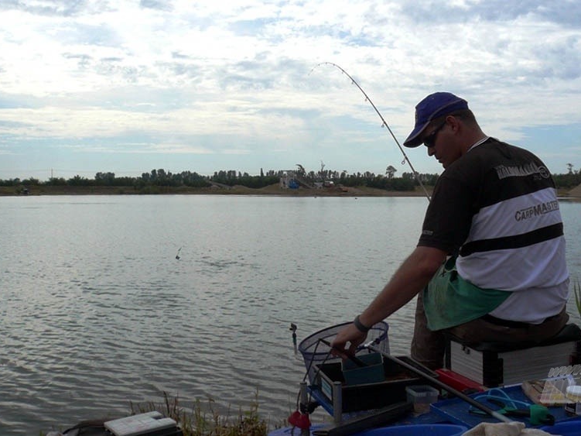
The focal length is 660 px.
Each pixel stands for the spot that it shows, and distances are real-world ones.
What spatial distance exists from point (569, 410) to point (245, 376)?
17.9 ft

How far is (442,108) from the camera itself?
315cm

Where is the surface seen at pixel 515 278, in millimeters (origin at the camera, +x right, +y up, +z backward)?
(1041, -279, -2983)

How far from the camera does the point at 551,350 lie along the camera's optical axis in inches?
127

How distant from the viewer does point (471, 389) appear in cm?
296

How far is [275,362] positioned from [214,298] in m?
4.46

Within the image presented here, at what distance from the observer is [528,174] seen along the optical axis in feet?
10.0

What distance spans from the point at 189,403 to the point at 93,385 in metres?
1.38

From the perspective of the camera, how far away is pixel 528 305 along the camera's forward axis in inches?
120

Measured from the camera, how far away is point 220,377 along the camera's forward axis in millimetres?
7690

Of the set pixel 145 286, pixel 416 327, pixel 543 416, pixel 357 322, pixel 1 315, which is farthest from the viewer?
pixel 145 286

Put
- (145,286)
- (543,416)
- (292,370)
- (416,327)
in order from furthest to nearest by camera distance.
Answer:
(145,286), (292,370), (416,327), (543,416)

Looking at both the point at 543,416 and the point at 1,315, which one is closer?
the point at 543,416

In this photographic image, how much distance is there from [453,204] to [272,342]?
6640mm

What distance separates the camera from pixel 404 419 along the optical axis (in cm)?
281

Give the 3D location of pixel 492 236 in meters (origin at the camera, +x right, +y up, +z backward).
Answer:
(0.92, -0.09, -2.96)

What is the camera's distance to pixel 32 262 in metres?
17.9

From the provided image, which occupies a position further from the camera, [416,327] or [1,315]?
[1,315]

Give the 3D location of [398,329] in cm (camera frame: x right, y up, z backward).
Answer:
(157, -163, -954)

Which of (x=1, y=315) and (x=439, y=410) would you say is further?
(x=1, y=315)

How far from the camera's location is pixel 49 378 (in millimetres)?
7794

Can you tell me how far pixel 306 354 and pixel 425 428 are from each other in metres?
0.87

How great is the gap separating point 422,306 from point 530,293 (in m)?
0.74
